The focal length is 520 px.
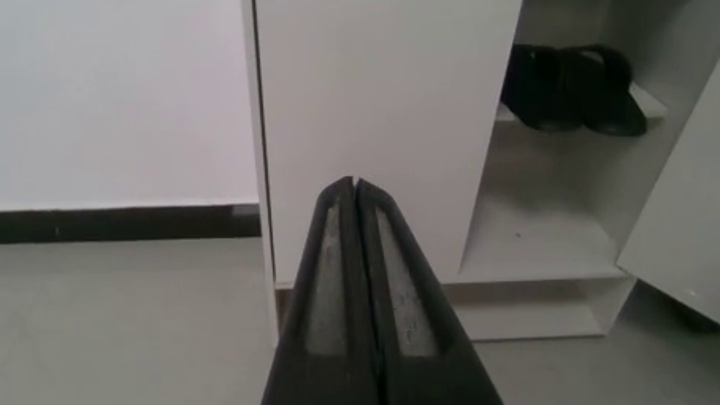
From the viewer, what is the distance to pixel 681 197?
70.7 cm

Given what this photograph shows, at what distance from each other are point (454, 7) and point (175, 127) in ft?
1.789

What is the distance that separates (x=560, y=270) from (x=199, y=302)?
0.594m

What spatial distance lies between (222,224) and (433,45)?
599mm

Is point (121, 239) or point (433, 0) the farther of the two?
point (121, 239)

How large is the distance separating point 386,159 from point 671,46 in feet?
1.351

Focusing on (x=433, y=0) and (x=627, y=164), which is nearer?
(x=433, y=0)

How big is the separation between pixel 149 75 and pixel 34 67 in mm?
181

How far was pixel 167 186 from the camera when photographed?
3.102 feet

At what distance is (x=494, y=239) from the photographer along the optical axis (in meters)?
0.858

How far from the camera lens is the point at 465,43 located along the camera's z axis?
554mm

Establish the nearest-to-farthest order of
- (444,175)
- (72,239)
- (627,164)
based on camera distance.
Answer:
(444,175) < (627,164) < (72,239)

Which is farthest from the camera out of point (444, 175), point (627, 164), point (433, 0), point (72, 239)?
point (72, 239)

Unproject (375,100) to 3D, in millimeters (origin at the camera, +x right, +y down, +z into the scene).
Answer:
(15, -110, 574)

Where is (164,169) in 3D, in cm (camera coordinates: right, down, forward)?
(-35.8, -6.1, 92.6)

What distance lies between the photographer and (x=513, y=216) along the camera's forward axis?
899mm

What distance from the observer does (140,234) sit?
3.239 ft

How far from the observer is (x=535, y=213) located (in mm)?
905

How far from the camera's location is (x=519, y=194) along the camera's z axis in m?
0.946

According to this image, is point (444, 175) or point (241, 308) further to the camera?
point (241, 308)

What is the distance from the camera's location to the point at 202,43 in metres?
0.808

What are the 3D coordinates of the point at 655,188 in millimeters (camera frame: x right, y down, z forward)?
(387, -18, 725)

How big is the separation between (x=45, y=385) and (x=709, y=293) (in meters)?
0.966
